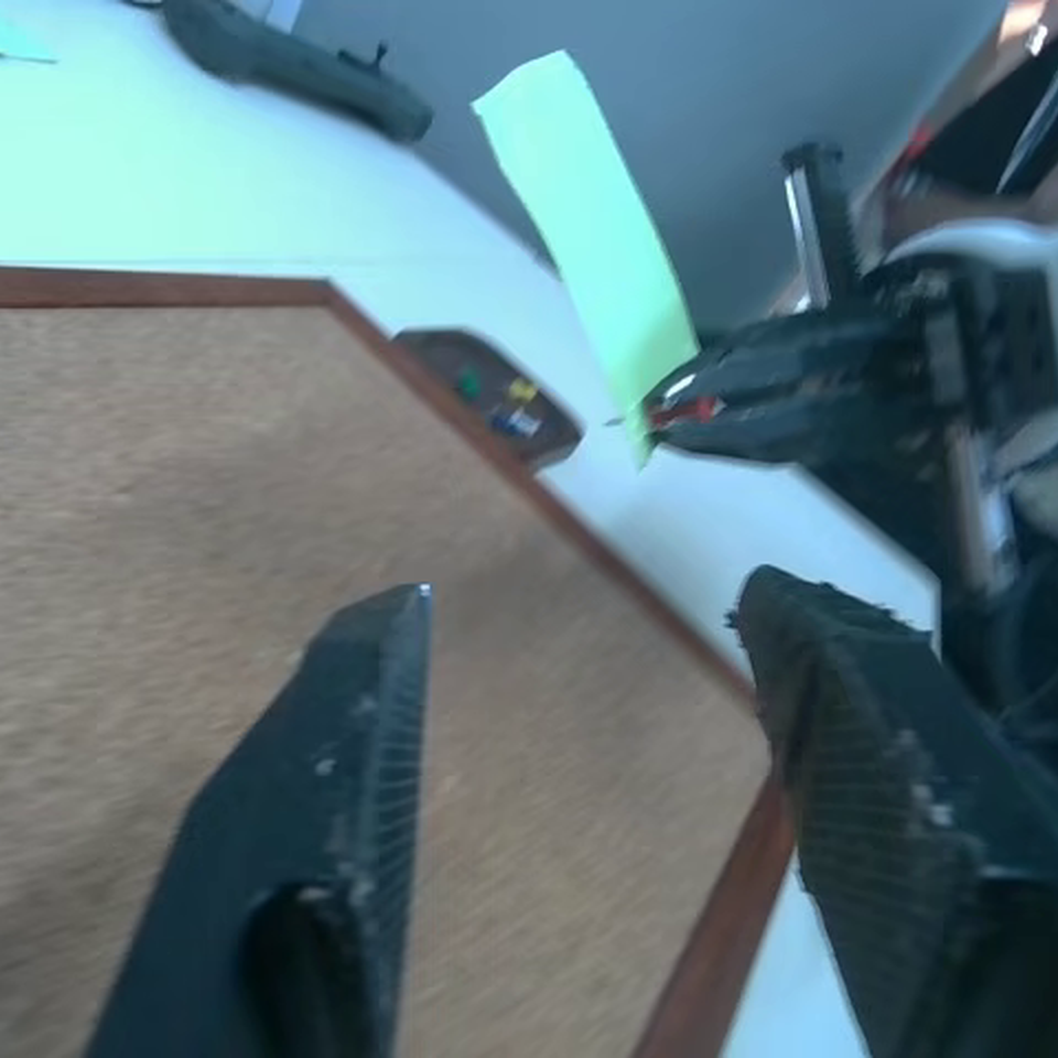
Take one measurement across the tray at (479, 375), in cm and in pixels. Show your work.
Real size ≈ 9.3 cm
Edges: (428, 329), (566, 455)
Size in pixels = √((566 - 428)² + (455 - 329)²) = 187 px
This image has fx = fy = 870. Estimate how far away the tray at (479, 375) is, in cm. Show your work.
Depth = focal length · real size / size in pixels = 870 · 9.3 / 187 = 43.3 cm
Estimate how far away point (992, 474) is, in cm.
22.6
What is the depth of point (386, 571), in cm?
26.3
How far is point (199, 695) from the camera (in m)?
0.192
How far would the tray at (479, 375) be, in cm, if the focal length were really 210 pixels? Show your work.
Depth = focal length · real size / size in pixels = 210 · 9.3 / 187 = 10.4 cm
